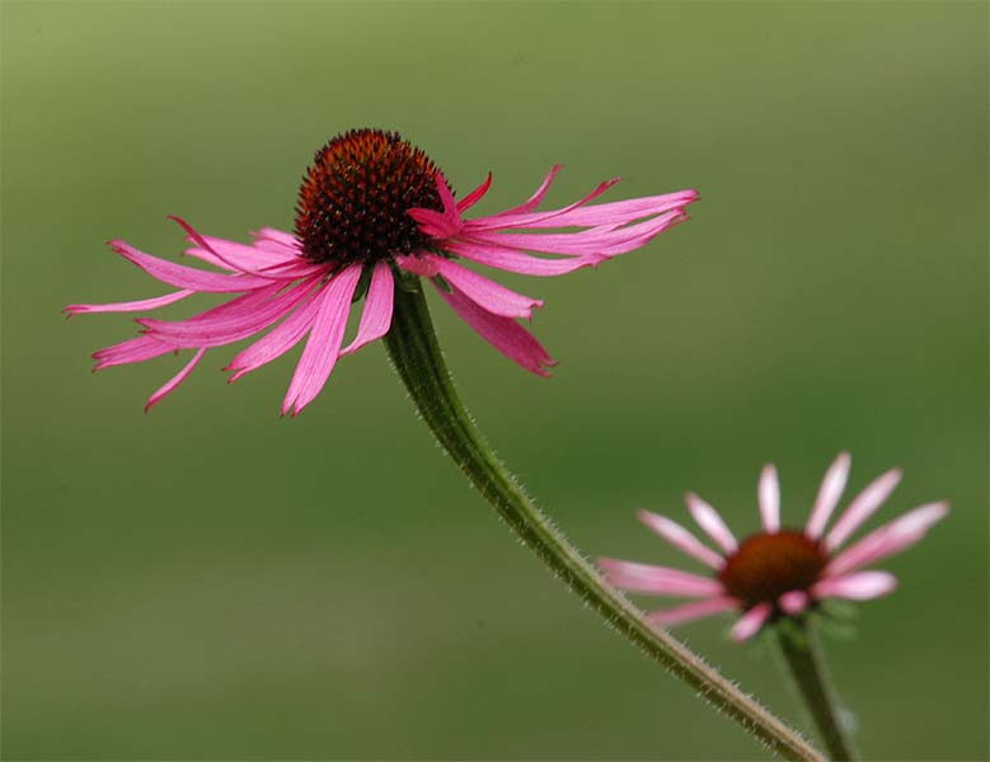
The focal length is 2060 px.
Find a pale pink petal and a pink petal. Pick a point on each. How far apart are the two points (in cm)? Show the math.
Pale pink petal: at (187, 273), depth ≈ 28.6 cm
Pink petal: at (609, 211), depth ≈ 29.4 cm
Difference in the image plane ≈ 6.0 cm
Depth difference = 29.4 - 28.6 = 0.8 cm
Total distance = √(difference in the image plane² + depth difference²) = √(6.0² + 0.8²) = 6.1 cm
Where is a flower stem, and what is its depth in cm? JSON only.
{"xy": [815, 686], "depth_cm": 36.8}
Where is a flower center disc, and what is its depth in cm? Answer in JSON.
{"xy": [365, 198], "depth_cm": 31.1}
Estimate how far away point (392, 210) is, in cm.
31.2
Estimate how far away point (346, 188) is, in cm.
31.6
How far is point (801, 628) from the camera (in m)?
0.391
